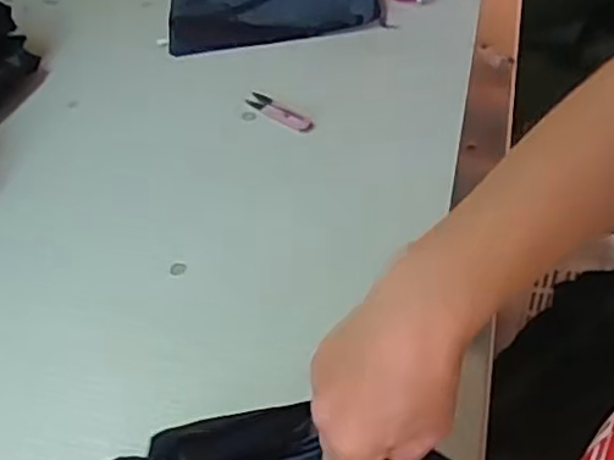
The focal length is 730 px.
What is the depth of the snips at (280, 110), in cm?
82.9
